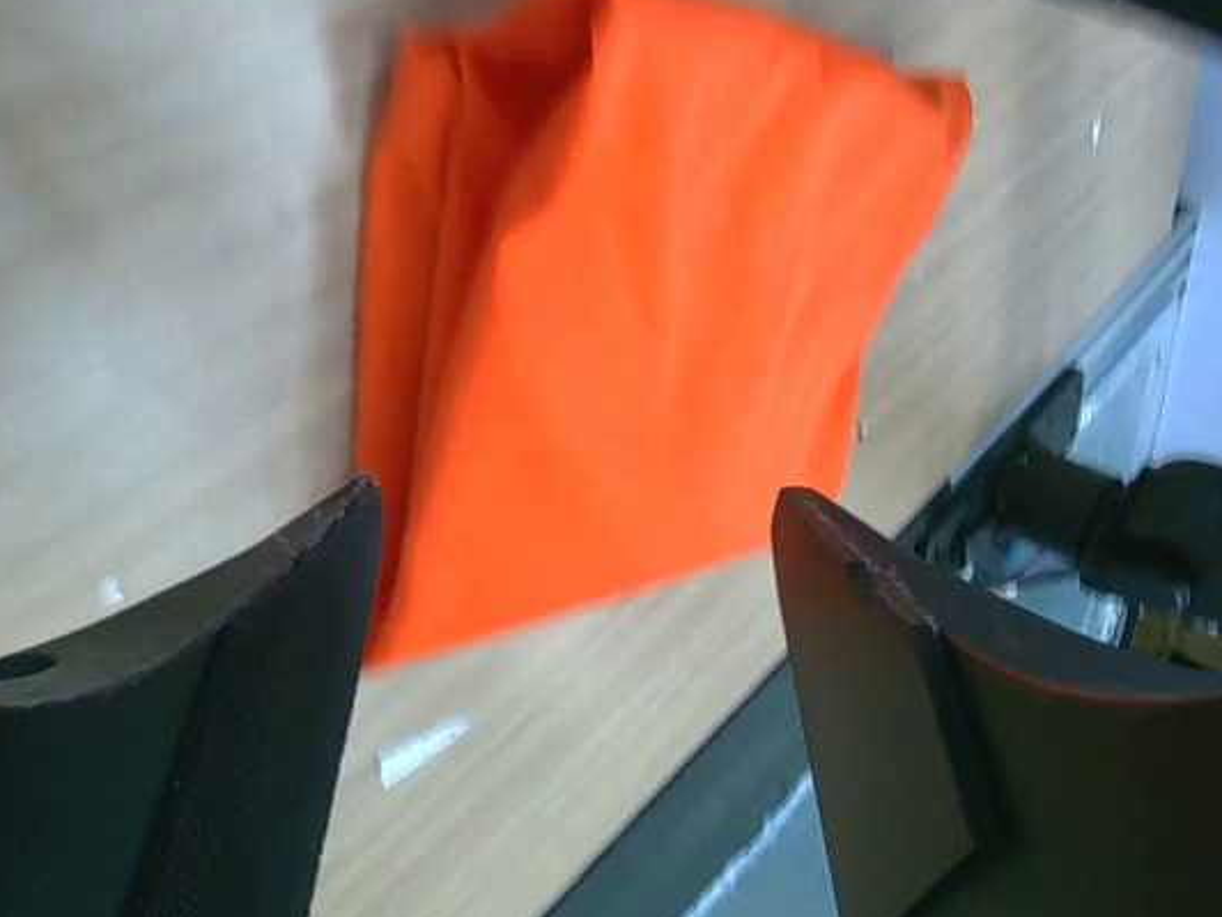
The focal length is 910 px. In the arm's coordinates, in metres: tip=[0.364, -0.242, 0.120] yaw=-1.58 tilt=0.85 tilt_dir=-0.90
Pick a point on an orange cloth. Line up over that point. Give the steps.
Orange cloth: pixel (655, 203)
Spot straight below the gripper: (300, 332)
Offset right in the image ~ 0.085 m
Offset up in the image ~ 0.026 m
Image right, in the arm's axes = (cos(yaw), sin(yaw)) = (cos(-1.58), sin(-1.58)) = (-0.009, -1.000)
Image up, in the arm's axes = (-sin(yaw), cos(yaw)) = (1.000, -0.009)
Move = offset right * image right + offset up * image up = 0.085 * (-0.009, -1.000) + 0.026 * (1.000, -0.009) = (0.025, -0.085) m
New position = tip + move = (0.364, -0.242) + (0.025, -0.085) = (0.389, -0.327) m
Distance to move = sqrt(0.025**2 + (-0.085)**2) = 0.089 m
Lined up before moving (within 0.02 m)? 0.089 >= 0.02, so no
